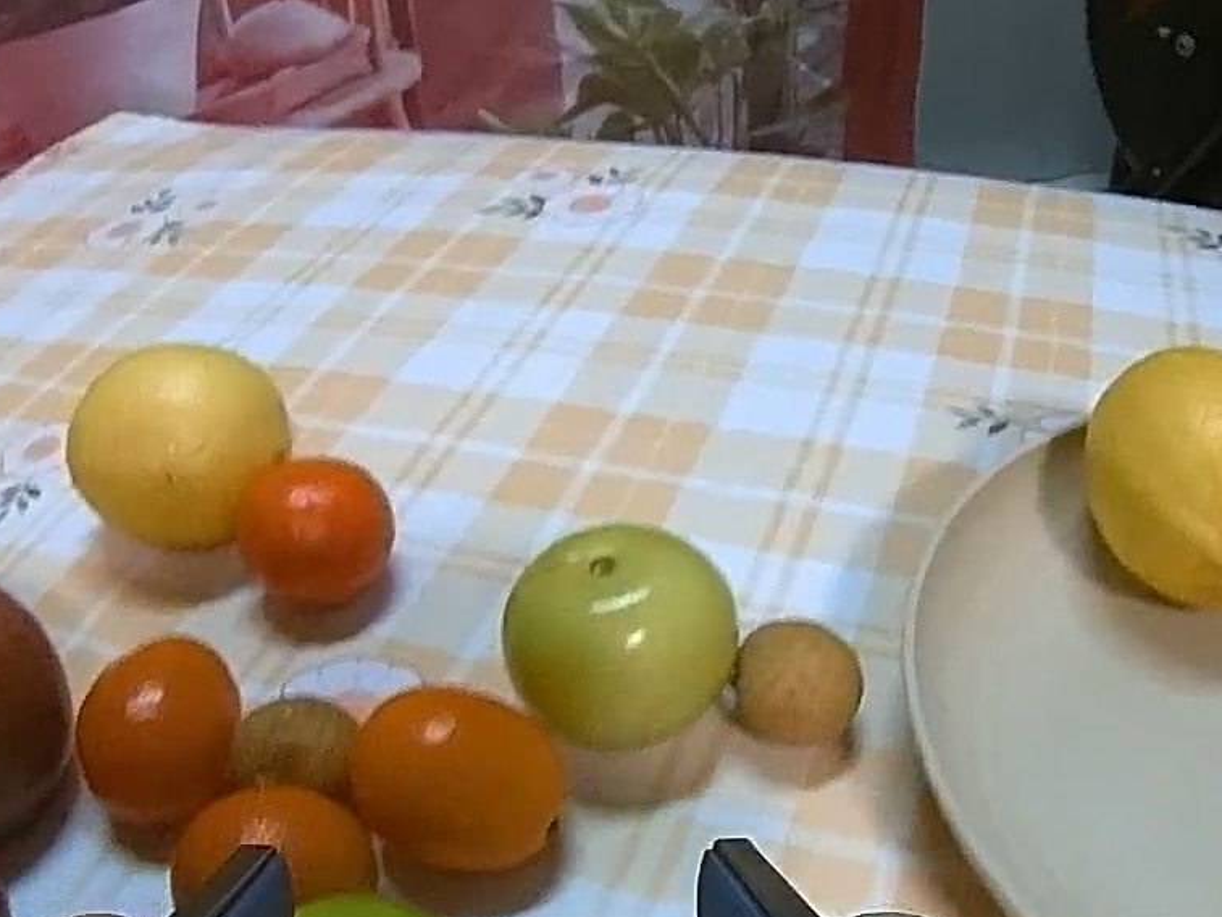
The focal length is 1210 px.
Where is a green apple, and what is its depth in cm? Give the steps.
Pixel: (617, 632)
Edge pixels: (541, 555), (702, 716)
Span in pixels = sqrt((702 - 541)^2 + (716 - 555)^2) = 228 px
True span ≈ 4.6 cm
Depth = focal length * true span / span in pixels = 1210 * 4.6 / 228 = 24.4 cm
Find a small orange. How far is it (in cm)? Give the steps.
Pixel: (312, 523)
Edge pixels: (238, 531), (394, 531)
Span in pixels = 394 - 238 = 156 px
True span ≈ 3.8 cm
Depth = focal length * true span / span in pixels = 1210 * 3.8 / 156 = 29.5 cm
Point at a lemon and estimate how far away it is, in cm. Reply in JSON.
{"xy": [1200, 465], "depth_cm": 22.2}
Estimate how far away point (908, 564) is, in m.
0.284
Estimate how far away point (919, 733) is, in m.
0.210
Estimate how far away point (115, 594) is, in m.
0.319
